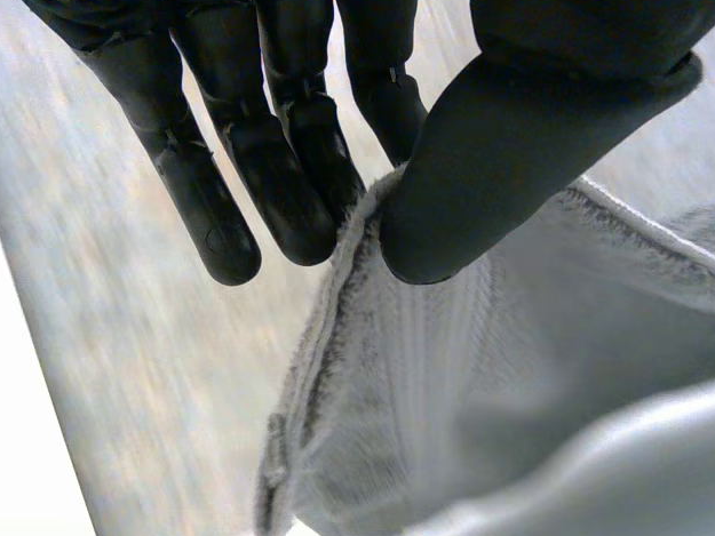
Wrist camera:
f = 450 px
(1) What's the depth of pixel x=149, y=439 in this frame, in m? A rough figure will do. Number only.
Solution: 0.51
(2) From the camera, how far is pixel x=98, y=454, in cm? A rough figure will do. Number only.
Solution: 51
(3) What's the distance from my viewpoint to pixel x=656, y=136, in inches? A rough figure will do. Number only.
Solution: 23
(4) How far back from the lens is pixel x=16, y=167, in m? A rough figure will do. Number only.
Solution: 0.51
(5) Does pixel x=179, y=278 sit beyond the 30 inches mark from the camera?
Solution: No
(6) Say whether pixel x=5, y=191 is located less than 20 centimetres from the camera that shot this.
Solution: No
